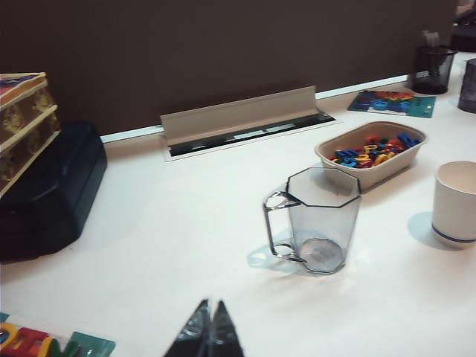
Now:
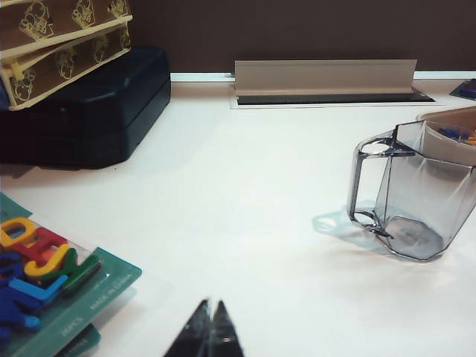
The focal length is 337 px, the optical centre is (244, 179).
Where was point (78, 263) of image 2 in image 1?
[61, 350]
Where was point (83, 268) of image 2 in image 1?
[67, 353]
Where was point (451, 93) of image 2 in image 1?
[348, 108]
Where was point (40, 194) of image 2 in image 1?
[8, 290]
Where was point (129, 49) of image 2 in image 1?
[59, 131]
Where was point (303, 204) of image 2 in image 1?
[238, 244]
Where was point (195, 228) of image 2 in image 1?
[152, 290]
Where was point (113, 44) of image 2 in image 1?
[43, 132]
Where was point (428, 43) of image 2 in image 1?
[322, 69]
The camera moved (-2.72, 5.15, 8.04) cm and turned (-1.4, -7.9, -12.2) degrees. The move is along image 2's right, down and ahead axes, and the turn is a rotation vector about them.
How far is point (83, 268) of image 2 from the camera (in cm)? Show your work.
Same point in image 1: (67, 353)
Lens distortion: small
With the camera's turn undone = (67, 353) rotated by (1.4, 7.9, 12.2) degrees = (95, 299)
Parallax in y = 299 − 268 = 31 px
Pixels from centre = 299 − 179 = 120 px
Depth = (focal length × move down − pixels from centre × move ahead) ÷ parallax = (337 × 5.15 − 120 × 8.04) ÷ 31 = (1735.55 − 964.8) ÷ 31 = 770.75 ÷ 31 = 24.9 cm
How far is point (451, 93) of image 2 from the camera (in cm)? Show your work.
Same point in image 1: (348, 108)
Lens distortion: small
With the camera's turn undone = (348, 108) rotated by (1.4, 7.9, 12.2) degrees = (417, 125)
Parallax in x = 417 − 451 = -34 px
Pixels from centre = 417 − 244 = 173 px
Depth = (focal length × move right − pixels from centre × move ahead) ÷ parallax = (337 × (-2.72) − 173 × 8.04) ÷ (-34) = (-916.64 − 1390.92) ÷ (-34) = -2307.56 ÷ (-34) = 67.9 cm
